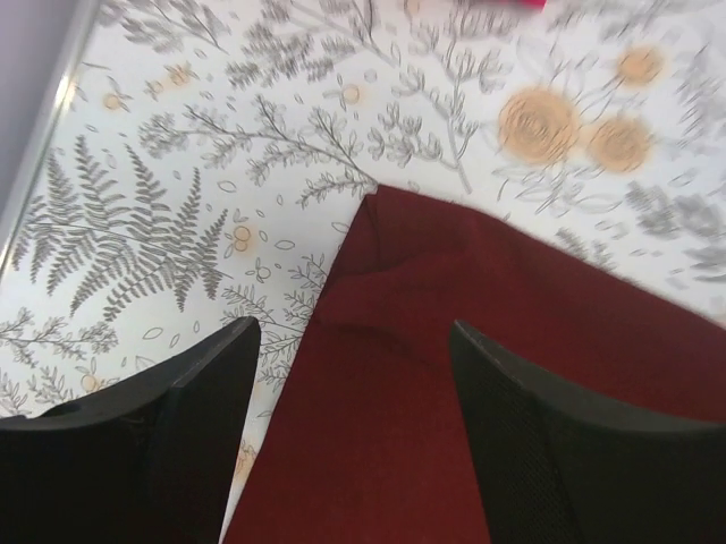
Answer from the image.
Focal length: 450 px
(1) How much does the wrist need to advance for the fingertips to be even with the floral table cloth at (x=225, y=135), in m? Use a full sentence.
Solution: The axial distance from the jaws to the floral table cloth at (x=225, y=135) is 0.130 meters.
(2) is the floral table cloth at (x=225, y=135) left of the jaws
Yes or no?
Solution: Yes
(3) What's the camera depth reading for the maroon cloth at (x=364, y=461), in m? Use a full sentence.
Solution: The camera sees the maroon cloth at (x=364, y=461) at a depth of 0.237 meters.
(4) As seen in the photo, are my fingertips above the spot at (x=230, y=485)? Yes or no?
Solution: Yes.
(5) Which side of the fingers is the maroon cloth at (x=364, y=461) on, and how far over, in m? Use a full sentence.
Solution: Measured left/right from the fingertips, the maroon cloth at (x=364, y=461) sits 0.007 meters to the right.
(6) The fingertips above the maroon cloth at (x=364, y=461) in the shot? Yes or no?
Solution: Yes.
